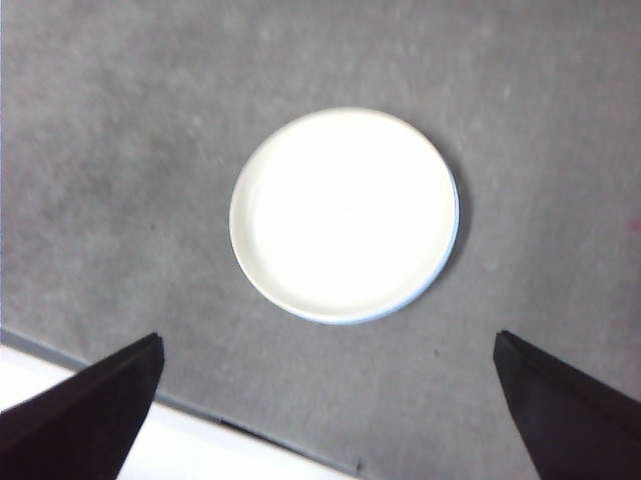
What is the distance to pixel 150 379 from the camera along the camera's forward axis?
0.12 meters

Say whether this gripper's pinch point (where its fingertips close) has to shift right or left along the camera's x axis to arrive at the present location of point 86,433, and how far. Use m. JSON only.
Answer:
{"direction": "left", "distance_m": 0.049}

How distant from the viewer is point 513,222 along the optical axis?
0.39m

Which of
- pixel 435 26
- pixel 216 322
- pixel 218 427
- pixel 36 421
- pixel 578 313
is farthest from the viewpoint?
pixel 435 26

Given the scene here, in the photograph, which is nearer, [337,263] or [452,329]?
[452,329]

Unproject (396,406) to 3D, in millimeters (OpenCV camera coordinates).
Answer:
(54, 136, 365)

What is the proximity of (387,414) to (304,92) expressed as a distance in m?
0.34

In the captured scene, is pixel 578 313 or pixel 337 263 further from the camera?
pixel 337 263

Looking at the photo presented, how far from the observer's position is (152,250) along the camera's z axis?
47.8 cm

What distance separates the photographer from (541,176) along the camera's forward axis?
1.292ft

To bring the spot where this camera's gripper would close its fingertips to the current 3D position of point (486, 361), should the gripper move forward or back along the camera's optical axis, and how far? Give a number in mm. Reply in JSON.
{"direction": "forward", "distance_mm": 234}

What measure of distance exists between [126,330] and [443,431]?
1.030ft

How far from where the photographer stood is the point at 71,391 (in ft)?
0.29

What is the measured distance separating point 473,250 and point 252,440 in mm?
249

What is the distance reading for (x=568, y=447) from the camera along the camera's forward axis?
0.09 m

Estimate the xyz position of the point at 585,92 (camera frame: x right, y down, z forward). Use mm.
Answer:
(231, -132, 407)

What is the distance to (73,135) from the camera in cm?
56.7

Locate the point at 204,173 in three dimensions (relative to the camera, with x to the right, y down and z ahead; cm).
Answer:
(-13.5, -7.1, 49.2)

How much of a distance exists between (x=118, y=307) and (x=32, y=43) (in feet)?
1.51

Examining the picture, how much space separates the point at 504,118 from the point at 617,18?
145 millimetres

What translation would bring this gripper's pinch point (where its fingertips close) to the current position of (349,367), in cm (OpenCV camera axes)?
(1.6, 8.1, 26.2)

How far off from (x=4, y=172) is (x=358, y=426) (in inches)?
21.36

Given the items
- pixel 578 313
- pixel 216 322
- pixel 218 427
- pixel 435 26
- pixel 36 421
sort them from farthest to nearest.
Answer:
pixel 435 26, pixel 216 322, pixel 218 427, pixel 578 313, pixel 36 421

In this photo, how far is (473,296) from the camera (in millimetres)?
377

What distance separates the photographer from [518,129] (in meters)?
0.41

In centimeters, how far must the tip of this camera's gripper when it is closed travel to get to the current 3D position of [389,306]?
25.2

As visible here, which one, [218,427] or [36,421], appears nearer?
[36,421]
